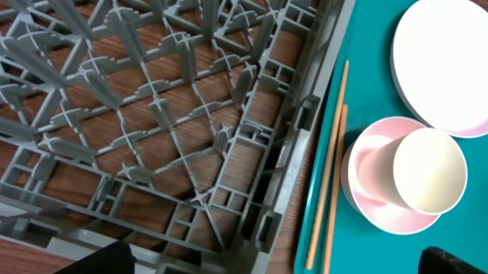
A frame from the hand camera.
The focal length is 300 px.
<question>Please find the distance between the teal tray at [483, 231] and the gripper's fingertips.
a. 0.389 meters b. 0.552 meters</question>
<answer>a. 0.389 meters</answer>
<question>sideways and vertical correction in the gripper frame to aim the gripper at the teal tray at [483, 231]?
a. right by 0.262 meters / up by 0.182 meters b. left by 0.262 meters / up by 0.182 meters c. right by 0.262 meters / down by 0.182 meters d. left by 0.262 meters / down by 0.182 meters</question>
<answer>c. right by 0.262 meters / down by 0.182 meters</answer>
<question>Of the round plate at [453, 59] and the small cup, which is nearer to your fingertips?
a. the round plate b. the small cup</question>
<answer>b. the small cup</answer>
